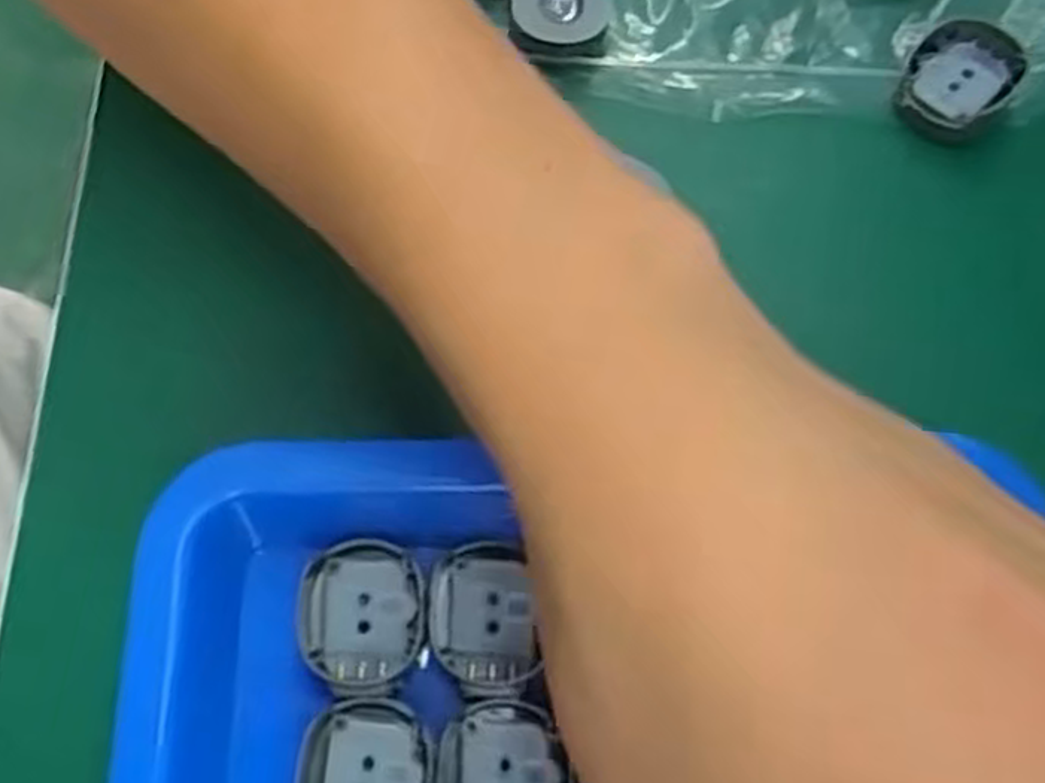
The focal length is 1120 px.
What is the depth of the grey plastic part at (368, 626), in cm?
22.4
